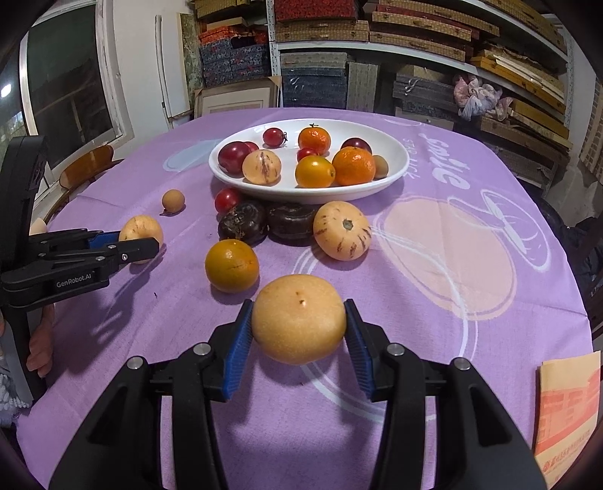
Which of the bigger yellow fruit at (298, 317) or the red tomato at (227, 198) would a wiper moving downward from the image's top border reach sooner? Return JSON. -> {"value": "the red tomato"}
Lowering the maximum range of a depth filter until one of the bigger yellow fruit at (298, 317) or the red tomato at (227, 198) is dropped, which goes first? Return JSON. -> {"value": "the red tomato"}
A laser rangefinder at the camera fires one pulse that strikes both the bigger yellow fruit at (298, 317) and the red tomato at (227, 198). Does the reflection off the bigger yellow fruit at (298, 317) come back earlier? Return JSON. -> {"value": "yes"}
